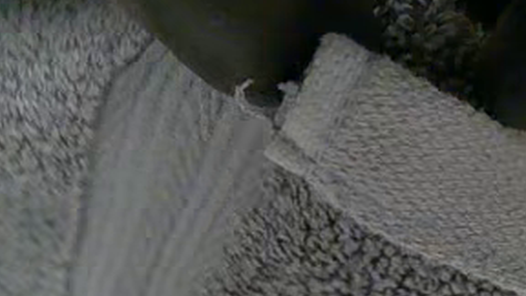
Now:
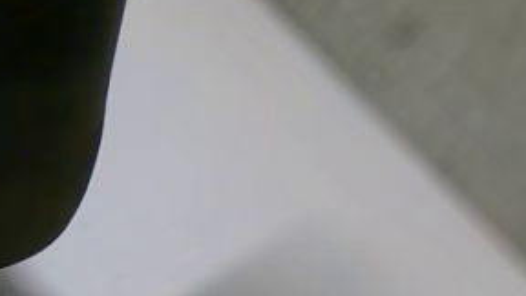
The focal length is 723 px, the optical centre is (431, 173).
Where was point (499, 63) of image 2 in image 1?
out of view
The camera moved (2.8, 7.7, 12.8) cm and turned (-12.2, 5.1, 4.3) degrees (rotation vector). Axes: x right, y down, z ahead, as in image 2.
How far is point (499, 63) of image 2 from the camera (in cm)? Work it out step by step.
Same point in image 1: out of view, so can't triangulate
Depth by eye ≈ 57.8 cm
